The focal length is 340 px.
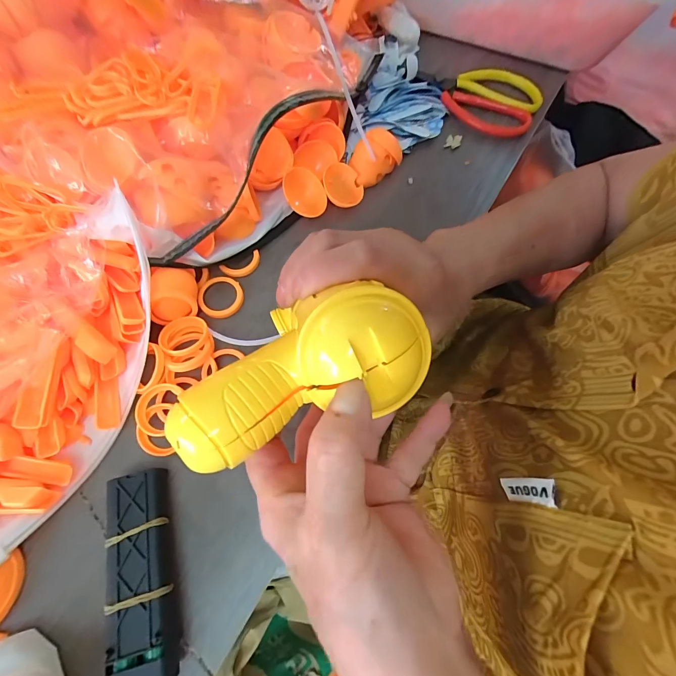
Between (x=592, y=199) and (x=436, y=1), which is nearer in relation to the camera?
(x=592, y=199)

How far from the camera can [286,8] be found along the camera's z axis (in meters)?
0.279

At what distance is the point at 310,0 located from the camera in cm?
29.8

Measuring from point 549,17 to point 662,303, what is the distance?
336mm

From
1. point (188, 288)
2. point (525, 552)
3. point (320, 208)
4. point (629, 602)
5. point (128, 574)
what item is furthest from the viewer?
point (320, 208)

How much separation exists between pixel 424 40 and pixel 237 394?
442mm

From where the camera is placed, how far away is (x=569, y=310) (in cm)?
20.5

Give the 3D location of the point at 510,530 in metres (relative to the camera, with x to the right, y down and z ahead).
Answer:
(0.080, 0.089, 0.156)

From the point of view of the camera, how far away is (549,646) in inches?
4.52

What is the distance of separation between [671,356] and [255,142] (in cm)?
24.7

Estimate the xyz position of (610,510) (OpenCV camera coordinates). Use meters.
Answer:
(0.102, 0.064, 0.126)

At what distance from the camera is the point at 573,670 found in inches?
4.01

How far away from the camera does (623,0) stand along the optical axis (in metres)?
0.302

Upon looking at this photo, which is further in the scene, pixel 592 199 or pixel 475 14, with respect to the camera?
pixel 475 14

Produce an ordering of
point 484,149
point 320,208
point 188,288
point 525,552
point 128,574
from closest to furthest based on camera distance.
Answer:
point 525,552 < point 128,574 < point 188,288 < point 320,208 < point 484,149

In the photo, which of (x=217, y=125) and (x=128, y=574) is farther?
(x=217, y=125)

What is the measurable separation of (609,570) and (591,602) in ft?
0.040

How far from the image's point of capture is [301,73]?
268 mm

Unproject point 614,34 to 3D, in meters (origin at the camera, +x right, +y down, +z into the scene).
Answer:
(0.270, -0.296, 0.328)

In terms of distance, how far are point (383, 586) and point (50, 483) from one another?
0.733 ft

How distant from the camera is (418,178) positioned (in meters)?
0.317

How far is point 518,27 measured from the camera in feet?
1.125

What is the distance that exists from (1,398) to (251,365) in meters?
0.183
